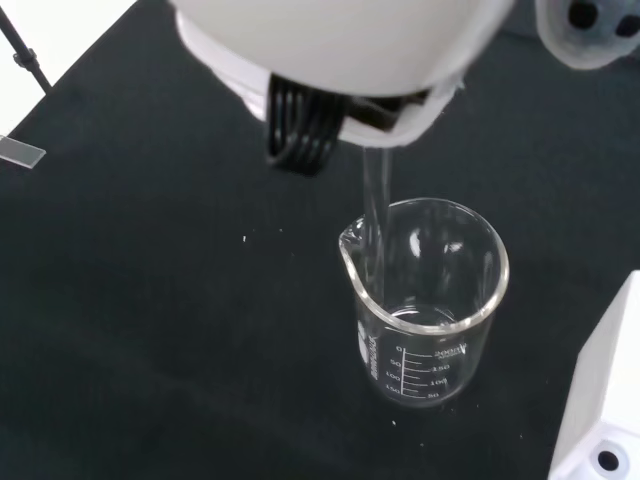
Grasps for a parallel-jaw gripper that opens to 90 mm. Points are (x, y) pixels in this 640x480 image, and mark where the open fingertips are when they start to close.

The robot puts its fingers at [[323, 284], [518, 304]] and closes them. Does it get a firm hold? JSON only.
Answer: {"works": true}

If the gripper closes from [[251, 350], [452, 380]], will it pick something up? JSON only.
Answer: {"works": false, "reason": "slips"}

